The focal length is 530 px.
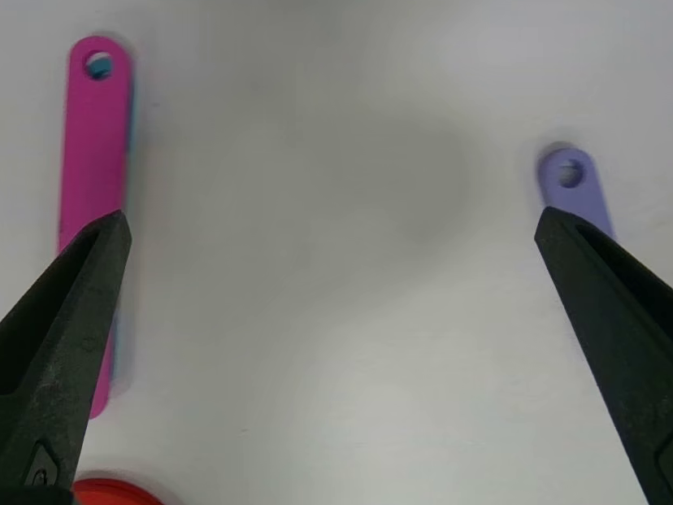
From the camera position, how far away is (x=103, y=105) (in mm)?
165

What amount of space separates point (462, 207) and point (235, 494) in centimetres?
13.8

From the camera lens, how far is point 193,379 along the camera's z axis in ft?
0.632

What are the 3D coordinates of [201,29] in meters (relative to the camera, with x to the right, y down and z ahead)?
(-0.046, -0.076, 0.176)

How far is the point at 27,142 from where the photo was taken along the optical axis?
0.579 feet

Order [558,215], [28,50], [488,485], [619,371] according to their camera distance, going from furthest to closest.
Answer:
1. [488,485]
2. [28,50]
3. [558,215]
4. [619,371]

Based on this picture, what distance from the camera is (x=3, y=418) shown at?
0.067 m

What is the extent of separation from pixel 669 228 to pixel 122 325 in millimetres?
203

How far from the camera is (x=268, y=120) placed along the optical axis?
182 millimetres

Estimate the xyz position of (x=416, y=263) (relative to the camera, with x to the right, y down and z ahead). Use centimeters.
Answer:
(2.9, 0.4, 19.3)

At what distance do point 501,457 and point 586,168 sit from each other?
0.367 ft

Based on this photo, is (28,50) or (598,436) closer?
(28,50)

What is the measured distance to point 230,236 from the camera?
7.34 inches

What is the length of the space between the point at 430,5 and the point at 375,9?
19mm

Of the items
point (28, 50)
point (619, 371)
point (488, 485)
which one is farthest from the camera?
point (488, 485)

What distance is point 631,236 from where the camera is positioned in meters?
0.198

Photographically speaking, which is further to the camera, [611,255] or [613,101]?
[613,101]

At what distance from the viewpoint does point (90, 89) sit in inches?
6.42

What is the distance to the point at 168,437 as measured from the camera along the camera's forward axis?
195mm

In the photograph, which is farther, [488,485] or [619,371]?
[488,485]

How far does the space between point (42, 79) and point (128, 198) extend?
50 millimetres

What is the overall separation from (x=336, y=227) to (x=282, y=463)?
0.305 ft

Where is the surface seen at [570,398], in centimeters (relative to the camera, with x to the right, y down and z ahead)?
(8.9, 5.6, 20.6)
